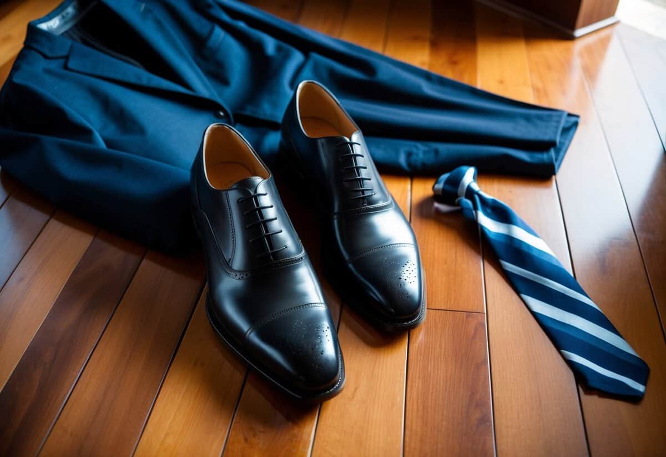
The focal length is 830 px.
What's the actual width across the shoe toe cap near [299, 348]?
The shoe toe cap near [299, 348]: about 82 mm.
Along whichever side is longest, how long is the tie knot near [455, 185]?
My estimate is 49 mm.
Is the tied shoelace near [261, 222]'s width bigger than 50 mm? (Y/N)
N
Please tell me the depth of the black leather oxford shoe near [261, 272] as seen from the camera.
Somewhere near 729 mm.
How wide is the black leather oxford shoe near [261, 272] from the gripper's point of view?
About 91 mm, judging by the image.
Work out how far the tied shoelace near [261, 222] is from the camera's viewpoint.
The tied shoelace near [261, 222] sits about 733 mm away.
